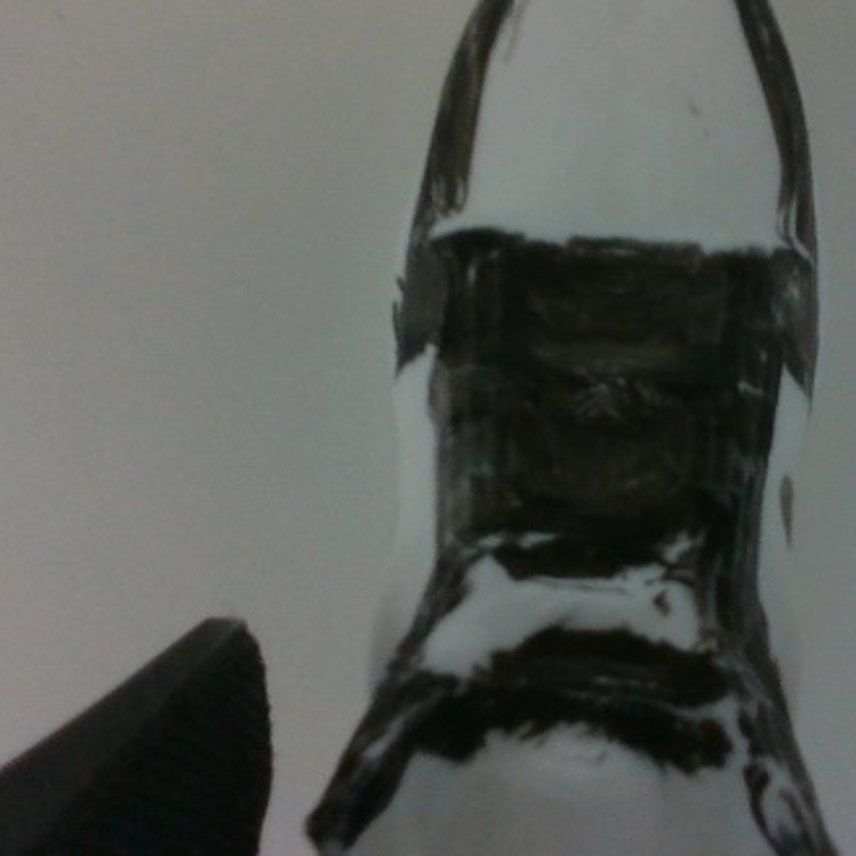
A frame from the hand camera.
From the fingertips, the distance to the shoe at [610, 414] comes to 3 centimeters.
